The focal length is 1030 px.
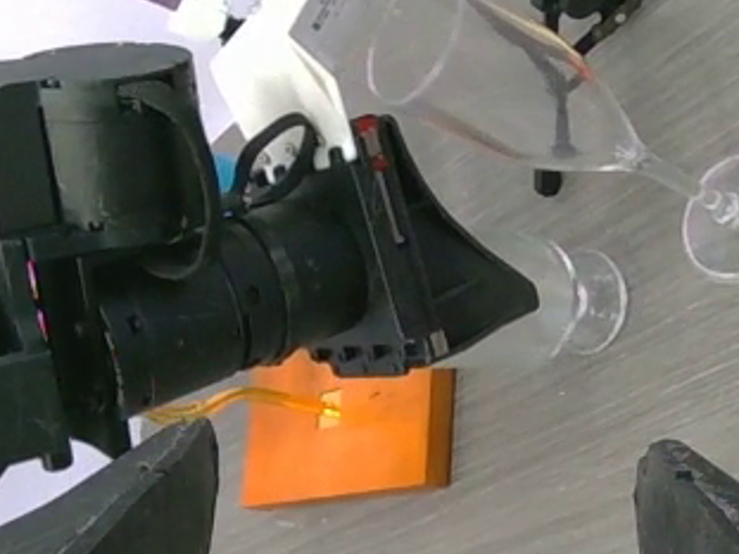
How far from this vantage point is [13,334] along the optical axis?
322 millimetres

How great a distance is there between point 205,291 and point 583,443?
0.862 ft

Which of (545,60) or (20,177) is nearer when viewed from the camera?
(20,177)

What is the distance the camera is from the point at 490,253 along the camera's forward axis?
44.8 cm

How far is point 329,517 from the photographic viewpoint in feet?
2.290

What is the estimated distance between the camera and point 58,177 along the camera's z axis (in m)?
0.317

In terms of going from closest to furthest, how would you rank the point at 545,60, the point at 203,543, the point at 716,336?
1. the point at 203,543
2. the point at 545,60
3. the point at 716,336

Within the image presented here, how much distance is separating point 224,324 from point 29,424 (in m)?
0.071

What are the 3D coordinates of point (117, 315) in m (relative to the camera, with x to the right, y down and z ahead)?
(-0.079, 0.013, 0.332)

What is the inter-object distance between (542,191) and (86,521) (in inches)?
20.40

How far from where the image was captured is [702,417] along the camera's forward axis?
18.82 inches

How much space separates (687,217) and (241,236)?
0.841 ft

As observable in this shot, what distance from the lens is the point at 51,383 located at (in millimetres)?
315

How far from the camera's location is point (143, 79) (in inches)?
12.34

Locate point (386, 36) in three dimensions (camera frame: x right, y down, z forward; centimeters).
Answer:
(0.7, -8.8, 38.5)

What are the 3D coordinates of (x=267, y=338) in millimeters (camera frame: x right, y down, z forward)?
(-35, 22, 367)

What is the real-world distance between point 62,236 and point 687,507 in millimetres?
245

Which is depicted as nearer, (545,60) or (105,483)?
(105,483)

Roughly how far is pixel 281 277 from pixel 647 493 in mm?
241

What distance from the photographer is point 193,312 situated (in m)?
0.346

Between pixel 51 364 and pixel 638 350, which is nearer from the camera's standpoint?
pixel 51 364

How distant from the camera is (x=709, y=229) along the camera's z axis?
505 millimetres

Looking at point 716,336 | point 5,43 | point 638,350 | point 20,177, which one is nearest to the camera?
point 20,177
